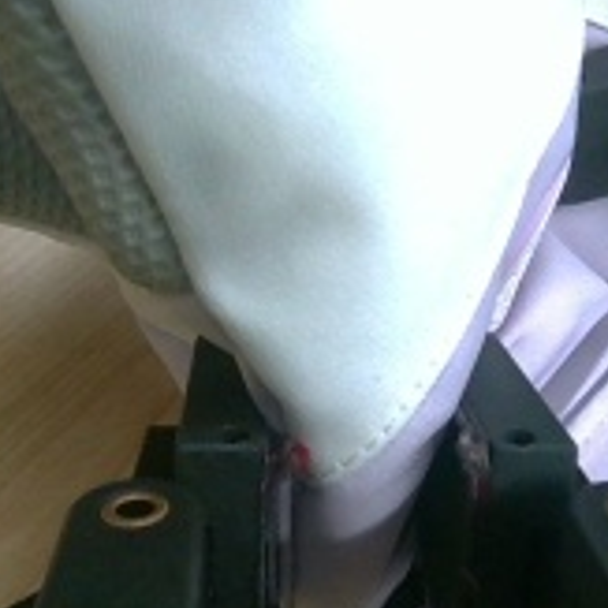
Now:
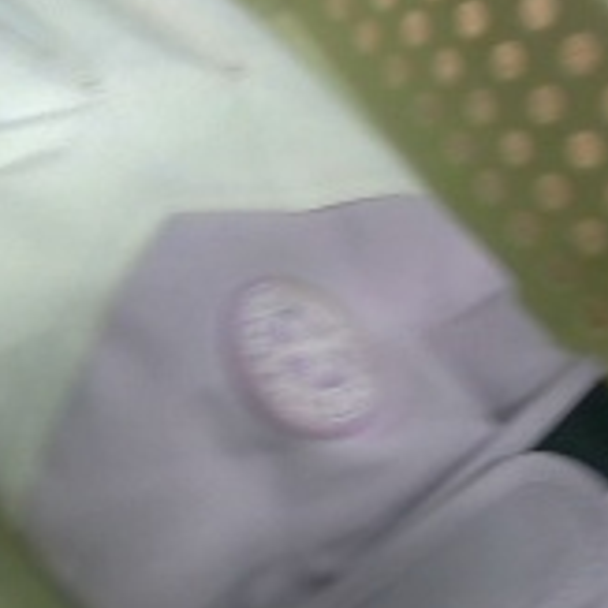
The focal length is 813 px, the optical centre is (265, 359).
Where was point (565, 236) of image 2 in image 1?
out of view
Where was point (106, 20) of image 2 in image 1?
out of view
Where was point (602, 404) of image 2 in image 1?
moved
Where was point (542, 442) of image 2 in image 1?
moved
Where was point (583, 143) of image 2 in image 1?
out of view
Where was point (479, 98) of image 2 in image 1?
out of view
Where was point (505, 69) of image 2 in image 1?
out of view
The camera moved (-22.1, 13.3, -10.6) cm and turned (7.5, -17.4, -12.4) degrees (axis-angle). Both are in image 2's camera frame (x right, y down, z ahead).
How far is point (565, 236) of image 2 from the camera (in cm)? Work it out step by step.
In image 1: out of view, so can't triangulate
Depth by eye ≈ 20.5 cm
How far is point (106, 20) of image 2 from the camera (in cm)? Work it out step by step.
In image 1: out of view, so can't triangulate
Depth by eye ≈ 15.8 cm
